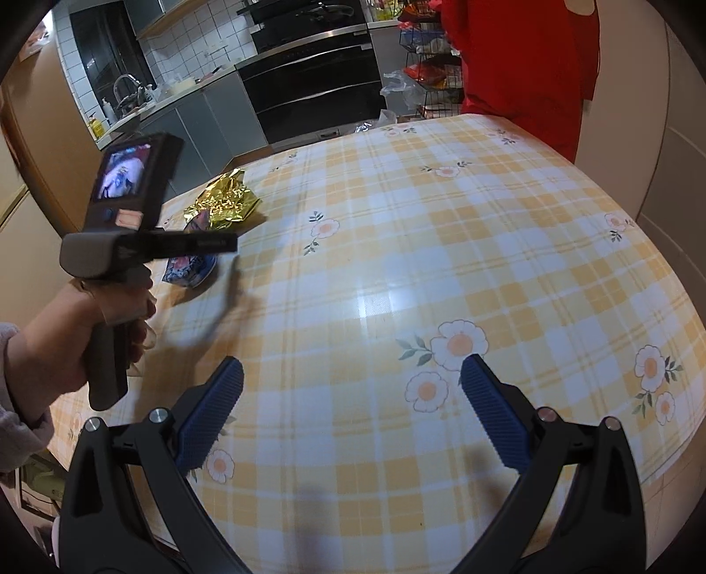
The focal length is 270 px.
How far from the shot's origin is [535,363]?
0.469ft

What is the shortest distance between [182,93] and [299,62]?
0.784 meters

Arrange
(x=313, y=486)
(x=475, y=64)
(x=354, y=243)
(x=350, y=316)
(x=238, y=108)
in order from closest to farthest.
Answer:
(x=313, y=486) < (x=350, y=316) < (x=354, y=243) < (x=475, y=64) < (x=238, y=108)

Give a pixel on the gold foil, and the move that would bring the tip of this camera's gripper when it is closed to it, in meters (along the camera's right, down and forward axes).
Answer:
(225, 205), offset (-0.170, -0.139, 0.192)

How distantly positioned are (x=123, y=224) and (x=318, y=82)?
5.918 feet

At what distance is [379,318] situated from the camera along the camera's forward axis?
0.196 m

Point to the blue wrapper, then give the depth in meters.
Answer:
(190, 270), 0.253 meters

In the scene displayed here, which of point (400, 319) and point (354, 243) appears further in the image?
point (354, 243)

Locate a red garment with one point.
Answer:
(525, 62)

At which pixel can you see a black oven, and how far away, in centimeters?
(309,80), 139.5 centimeters

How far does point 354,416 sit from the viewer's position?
0.507 ft

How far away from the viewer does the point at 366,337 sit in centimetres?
18.8

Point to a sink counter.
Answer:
(133, 106)

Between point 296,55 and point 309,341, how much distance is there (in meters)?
1.842

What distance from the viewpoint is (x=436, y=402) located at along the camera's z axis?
0.148 metres

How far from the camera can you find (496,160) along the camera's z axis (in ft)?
0.972

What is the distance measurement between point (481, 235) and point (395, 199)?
10.4 centimetres

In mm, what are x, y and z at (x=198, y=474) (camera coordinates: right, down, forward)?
(-116, 143, 140)

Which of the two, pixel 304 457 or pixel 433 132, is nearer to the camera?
pixel 304 457

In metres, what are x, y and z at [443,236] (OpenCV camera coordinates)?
(0.080, -0.042, 0.232)

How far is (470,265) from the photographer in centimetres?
20.5

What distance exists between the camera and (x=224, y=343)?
21.3 centimetres
